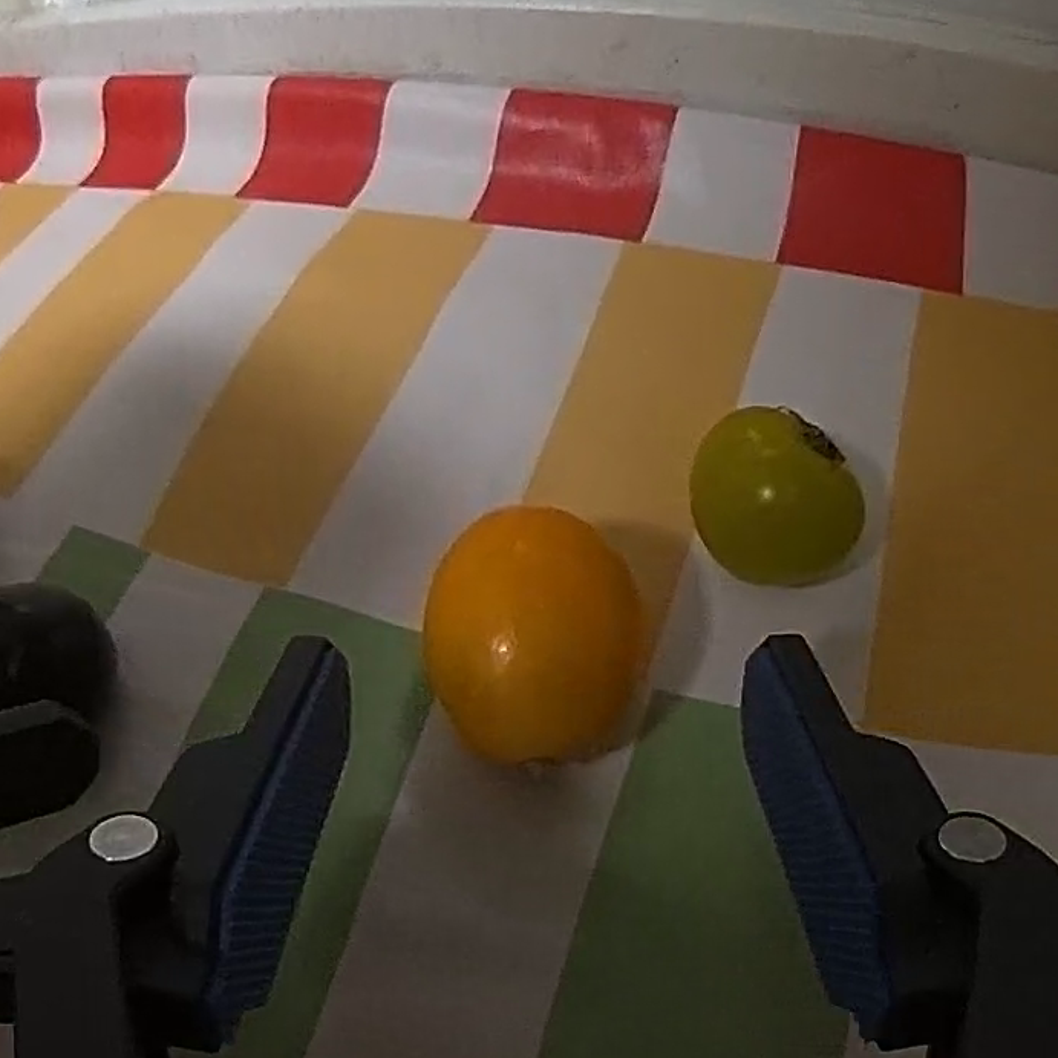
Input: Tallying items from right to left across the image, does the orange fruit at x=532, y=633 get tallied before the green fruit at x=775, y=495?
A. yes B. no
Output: B
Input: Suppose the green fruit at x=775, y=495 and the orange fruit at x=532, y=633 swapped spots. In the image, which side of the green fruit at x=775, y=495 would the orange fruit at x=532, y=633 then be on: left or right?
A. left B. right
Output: B
